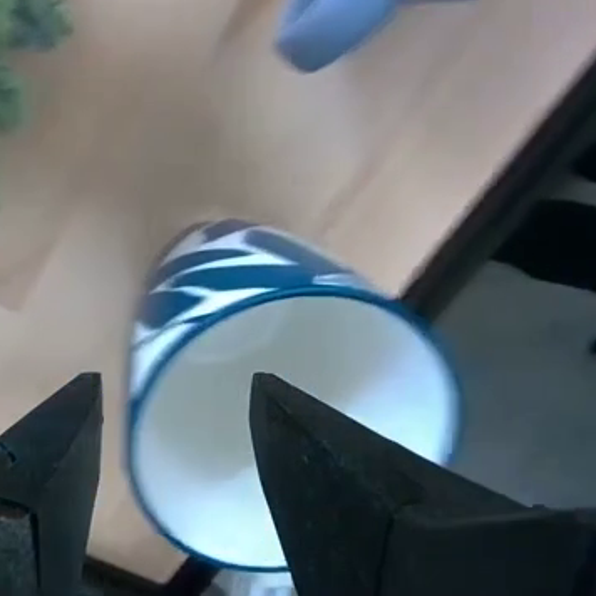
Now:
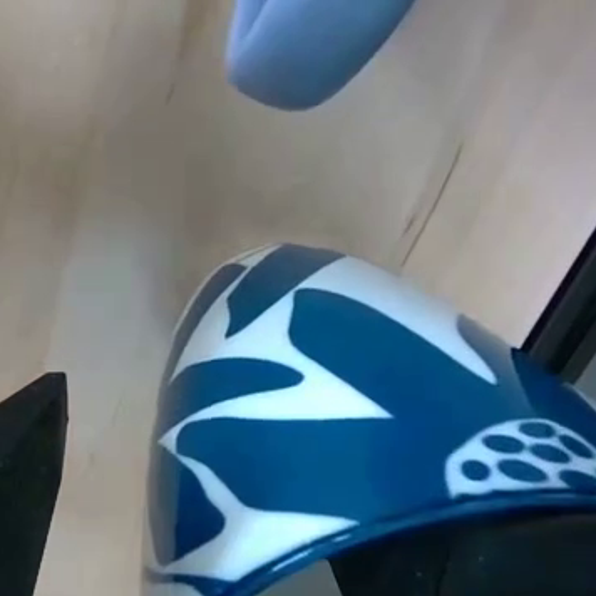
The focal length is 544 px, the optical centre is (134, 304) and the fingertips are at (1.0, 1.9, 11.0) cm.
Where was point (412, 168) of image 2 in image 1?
[340, 169]
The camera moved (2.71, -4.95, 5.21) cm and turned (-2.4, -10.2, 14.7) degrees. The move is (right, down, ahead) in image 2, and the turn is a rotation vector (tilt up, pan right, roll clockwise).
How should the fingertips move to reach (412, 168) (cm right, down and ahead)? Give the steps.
In image 1: (340, 169)
Lens distortion: small
Without the rotation = (340, 169) rotated by (2.4, 10.2, -14.7) degrees = (413, 66)
Disparity in y = 66 - 168 = -102 px
Pixels from centre = 66 - 304 = -238 px
Depth = (focal length × move down - pixels from centre × move ahead) / disparity = (544 × (-4.95) - (-238) × 5.21) / (-102) = (-2692.8 - (-1239.98)) / (-102) = -1452.82 / (-102) = 14.2 cm
Right of the camera = (x - centre x) × depth / focal length = (412 - 134) × 14.2 / 544 = 7.3 cm
Down from the camera = (y - centre y) × depth / focal length = (168 - 304) × 14.2 / 544 = -3.5 cm
Offset = (right, down, depth) - fingertips = (7.3, -3.5, 14.2) - (1.0, 1.9, 11.0) = (6.3, -5.4, 3.2) cm
Would the fingertips close on that exact spot? no
